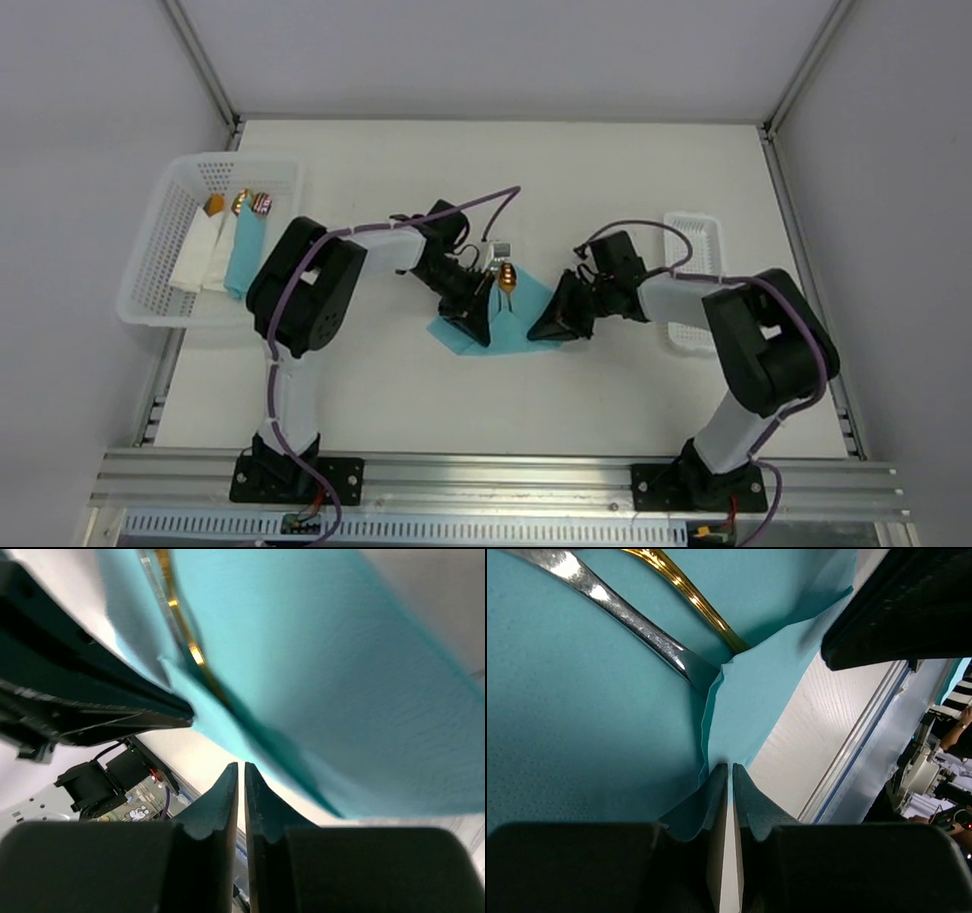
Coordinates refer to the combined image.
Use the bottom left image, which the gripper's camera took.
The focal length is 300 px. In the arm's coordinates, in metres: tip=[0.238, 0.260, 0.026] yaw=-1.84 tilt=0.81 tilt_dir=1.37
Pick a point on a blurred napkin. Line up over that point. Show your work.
Blurred napkin: pixel (333, 670)
Spot straight below the gripper: (269, 746)
Offset right in the picture ≈ 0.024 m
Offset up in the picture ≈ 0.068 m
Picture right, in the arm's axes = (cos(yaw), sin(yaw)) = (cos(-1.84), sin(-1.84)) = (-0.266, -0.964)
Picture up, in the arm's axes = (-sin(yaw), cos(yaw)) = (0.964, -0.266)
Move = offset right · picture right + offset up · picture up = 0.024 · (-0.266, -0.964) + 0.068 · (0.964, -0.266) = (0.059, -0.041) m
Target = tip + move = (0.238, 0.260) + (0.059, -0.041) = (0.297, 0.219) m
Length of the move = √(0.059² + (-0.041)²) = 0.072 m
Already lined up (within 0.02 m)? 0.072 ≥ 0.02, so no
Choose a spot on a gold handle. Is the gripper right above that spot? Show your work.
Gold handle: pixel (179, 619)
Spot straight below the gripper: (269, 746)
Offset right in the picture ≈ -0.067 m
Offset up in the picture ≈ 0.045 m
Picture right, in the arm's axes = (cos(yaw), sin(yaw)) = (cos(-1.84), sin(-1.84)) = (-0.266, -0.964)
Picture up, in the arm's axes = (-sin(yaw), cos(yaw)) = (0.964, -0.266)
Move = offset right · picture right + offset up · picture up = -0.067 · (-0.266, -0.964) + 0.045 · (0.964, -0.266) = (0.061, 0.053) m
Target = tip + move = (0.238, 0.260) + (0.061, 0.053) = (0.299, 0.313) m
Length of the move = √(0.061² + 0.053²) = 0.081 m
Lined up (within 0.02 m)? 0.081 ≥ 0.02, so no
